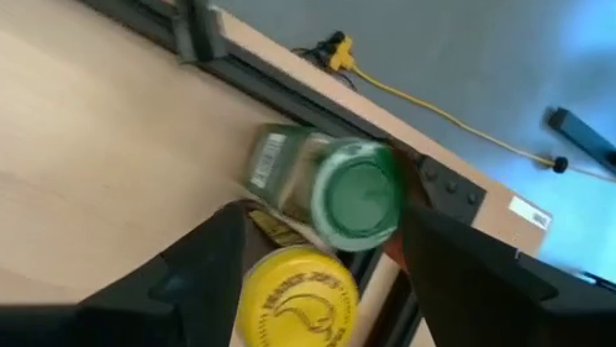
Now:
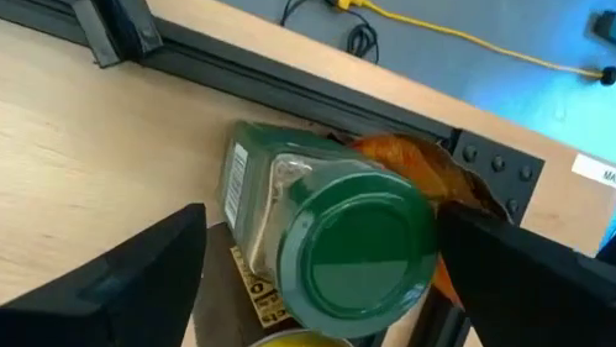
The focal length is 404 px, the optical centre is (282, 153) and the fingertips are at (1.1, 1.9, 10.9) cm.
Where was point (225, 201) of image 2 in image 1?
[252, 175]
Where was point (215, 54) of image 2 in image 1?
[261, 71]
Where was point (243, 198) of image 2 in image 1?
[276, 164]
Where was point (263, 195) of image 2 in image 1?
[296, 159]
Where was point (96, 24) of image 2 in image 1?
[186, 34]
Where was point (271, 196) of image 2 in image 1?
[302, 159]
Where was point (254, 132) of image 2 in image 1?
[285, 127]
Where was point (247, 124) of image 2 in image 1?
[278, 124]
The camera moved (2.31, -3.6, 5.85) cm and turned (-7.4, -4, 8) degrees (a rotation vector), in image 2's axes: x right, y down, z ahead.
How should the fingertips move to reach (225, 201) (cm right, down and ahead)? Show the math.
Same point in image 1: (252, 175)
Lens distortion: small
Without the rotation = (252, 175) rotated by (7.4, 4, -8) degrees = (280, 125)
Disparity in y = 125 - 201 = -76 px
Pixels from centre = 125 - 153 = -28 px
Depth = (focal length × move down - pixels from centre × move ahead) / disparity = (404 × (-3.6) - (-28) × 5.85) / (-76) = (-1454.4 - (-163.8)) / (-76) = -1290.6 / (-76) = 17.0 cm
Right of the camera = (x - centre x) × depth / focal length = (225 - 282) × 17.0 / 404 = -2.4 cm
Down from the camera = (y - centre y) × depth / focal length = (201 - 153) × 17.0 / 404 = 2.0 cm
Offset = (right, down, depth) - fingertips = (-2.4, 2.0, 17.0) - (1.1, 1.9, 10.9) = (-3.5, 0.1, 6.1) cm
Between the fingers? no
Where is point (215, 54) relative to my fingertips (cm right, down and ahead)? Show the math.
Same point in image 1: (261, 71)
Lens distortion: small
Without the rotation = (261, 71) rotated by (7.4, 4, -8) degrees = (274, 17)
Disparity in x = 274 - 215 = 59 px
Pixels from centre = 274 - 282 = -8 px
Depth = (focal length × move right - pixels from centre × move ahead) / disparity = (404 × 2.31 - (-8) × 5.85) / 59 = (933.24 - (-46.8)) / 59 = 980.04 / 59 = 16.6 cm
Right of the camera = (x - centre x) × depth / focal length = (215 - 282) × 16.6 / 404 = -2.8 cm
Down from the camera = (y - centre y) × depth / focal length = (54 - 153) × 16.6 / 404 = -4.1 cm
Offset = (right, down, depth) - fingertips = (-2.8, -4.1, 16.6) - (1.1, 1.9, 10.9) = (-3.9, -6.0, 5.7) cm
Between the fingers? no
